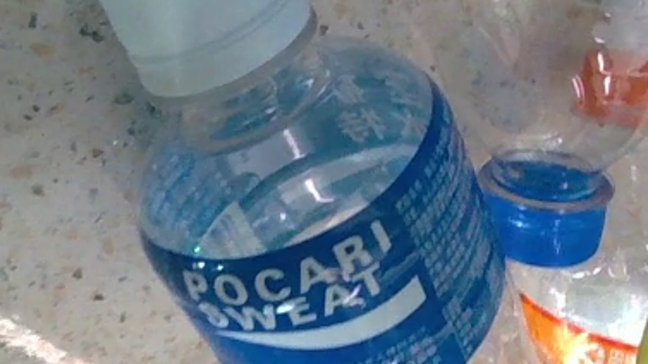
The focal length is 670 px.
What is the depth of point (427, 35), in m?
0.177
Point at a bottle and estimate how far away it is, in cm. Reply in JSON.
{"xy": [320, 236], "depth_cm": 10.3}
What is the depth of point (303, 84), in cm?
11.0
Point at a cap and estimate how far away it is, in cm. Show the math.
Location: (549, 225)
Endpoints: (543, 267), (546, 162)
Size in the image = √((546 - 543)² + (267 - 162)²) = 105 px
Physical size ≈ 2.5 cm
Depth = focal length × physical size / size in the image = 670 × 2.5 / 105 = 16.0 cm
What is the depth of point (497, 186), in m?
0.165
